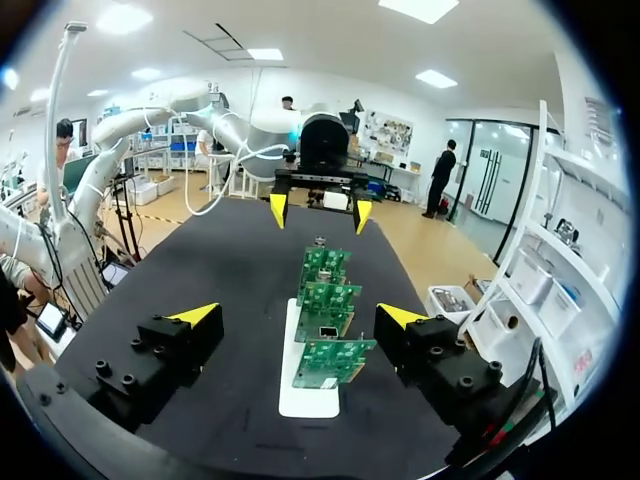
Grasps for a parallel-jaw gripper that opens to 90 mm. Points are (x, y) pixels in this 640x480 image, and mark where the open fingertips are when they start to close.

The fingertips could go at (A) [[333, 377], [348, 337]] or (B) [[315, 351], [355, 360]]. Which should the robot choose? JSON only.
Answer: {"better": "A", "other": "too_narrow"}

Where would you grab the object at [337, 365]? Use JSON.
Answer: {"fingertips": [[287, 352], [378, 353]]}

